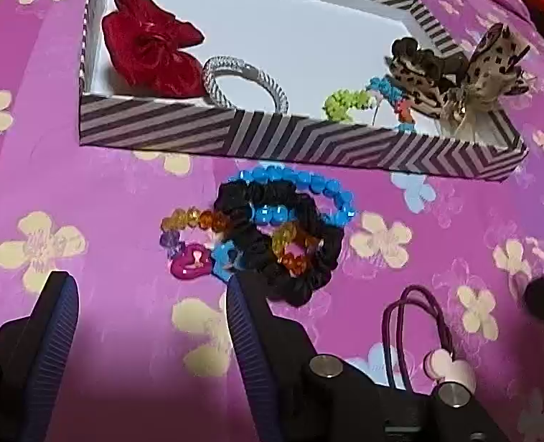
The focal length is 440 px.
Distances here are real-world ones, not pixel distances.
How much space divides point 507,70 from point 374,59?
0.12 metres

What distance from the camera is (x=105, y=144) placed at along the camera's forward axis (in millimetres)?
216

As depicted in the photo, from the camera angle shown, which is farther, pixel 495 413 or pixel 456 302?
pixel 456 302

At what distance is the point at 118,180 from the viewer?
8.35 inches

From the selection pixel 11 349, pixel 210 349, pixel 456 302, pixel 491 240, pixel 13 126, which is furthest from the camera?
pixel 491 240

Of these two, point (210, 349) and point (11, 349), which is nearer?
point (11, 349)

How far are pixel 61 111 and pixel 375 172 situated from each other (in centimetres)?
19.9

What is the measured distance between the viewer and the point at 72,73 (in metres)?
0.24

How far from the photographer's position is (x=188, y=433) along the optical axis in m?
0.16

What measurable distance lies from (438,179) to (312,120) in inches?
5.10

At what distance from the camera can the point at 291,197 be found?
226 mm

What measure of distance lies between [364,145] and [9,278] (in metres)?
0.20

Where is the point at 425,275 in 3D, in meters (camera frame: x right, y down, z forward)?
(0.092, 0.033, 0.249)

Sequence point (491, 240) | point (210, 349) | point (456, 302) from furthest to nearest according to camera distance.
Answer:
point (491, 240) > point (456, 302) > point (210, 349)

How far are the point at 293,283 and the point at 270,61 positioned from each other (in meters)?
0.18

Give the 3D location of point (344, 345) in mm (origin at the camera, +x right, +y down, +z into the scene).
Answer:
(37, 59, 206)

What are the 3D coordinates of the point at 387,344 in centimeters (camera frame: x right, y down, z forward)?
(6.0, 6.2, 21.3)

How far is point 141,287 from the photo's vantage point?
0.610ft

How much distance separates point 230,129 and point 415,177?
145 mm

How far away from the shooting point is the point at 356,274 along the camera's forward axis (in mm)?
232

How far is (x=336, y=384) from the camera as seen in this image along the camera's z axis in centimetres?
8.0

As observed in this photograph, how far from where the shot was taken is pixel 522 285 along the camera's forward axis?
10.91 inches

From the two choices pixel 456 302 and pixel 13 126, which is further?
pixel 456 302
